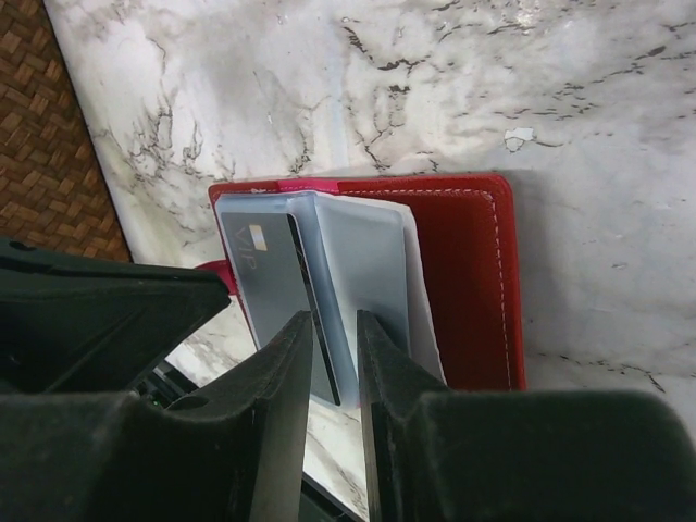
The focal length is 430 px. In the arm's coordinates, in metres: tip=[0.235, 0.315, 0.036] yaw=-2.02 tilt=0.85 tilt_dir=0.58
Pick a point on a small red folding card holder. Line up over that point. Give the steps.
Small red folding card holder: pixel (462, 212)
Where the gripper would land: (350, 310)
Error right in the picture ~ 0.036 m
Error up in the picture ~ 0.044 m
Picture right, in the arm's axes = (cos(yaw), sin(yaw)) = (cos(-2.02), sin(-2.02)) = (-0.434, -0.901)
Picture up, in the arm's axes = (-sin(yaw), cos(yaw)) = (0.901, -0.434)
Move = error right * picture right + error up * picture up = 0.036 * (-0.434, -0.901) + 0.044 * (0.901, -0.434) = (0.024, -0.052) m
New position = tip + move = (0.235, 0.315) + (0.024, -0.052) = (0.259, 0.263) m
Length of the move = sqrt(0.024**2 + (-0.052)**2) = 0.057 m
Lined up already (within 0.02 m)? 0.057 >= 0.02, so no
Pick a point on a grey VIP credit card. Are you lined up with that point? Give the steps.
Grey VIP credit card: pixel (266, 252)
Where the gripper would land: (350, 310)
Error right in the picture ~ -0.042 m
Error up in the picture ~ 0.012 m
Picture right, in the arm's axes = (cos(yaw), sin(yaw)) = (cos(-2.02), sin(-2.02)) = (-0.434, -0.901)
Picture up, in the arm's axes = (-sin(yaw), cos(yaw)) = (0.901, -0.434)
Move = error right * picture right + error up * picture up = -0.042 * (-0.434, -0.901) + 0.012 * (0.901, -0.434) = (0.029, 0.033) m
New position = tip + move = (0.235, 0.315) + (0.029, 0.033) = (0.264, 0.348) m
Length of the move = sqrt(0.029**2 + 0.033**2) = 0.044 m
Lined up (within 0.02 m)? 0.044 >= 0.02, so no
